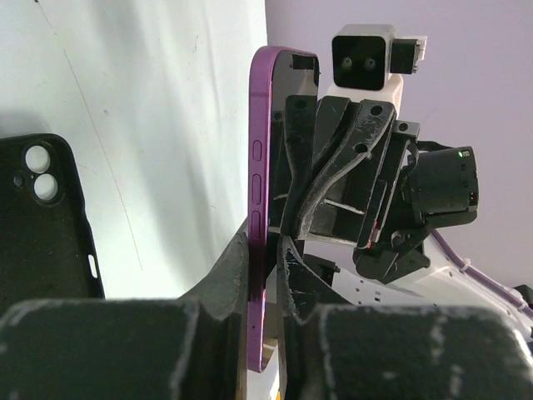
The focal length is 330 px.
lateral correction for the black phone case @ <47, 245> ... Left
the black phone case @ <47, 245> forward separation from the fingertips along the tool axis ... 25 mm
